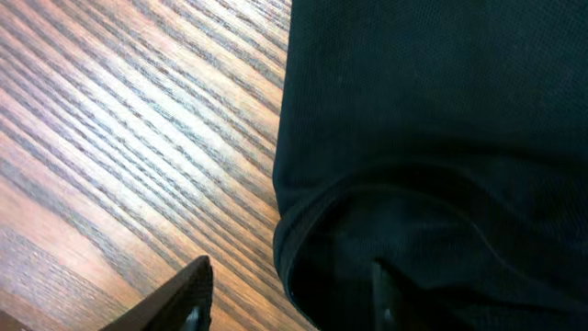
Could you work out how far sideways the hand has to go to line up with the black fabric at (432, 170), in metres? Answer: 0.045 m to the right, roughly.
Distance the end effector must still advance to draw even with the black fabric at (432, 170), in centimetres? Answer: Around 1.5 cm forward.
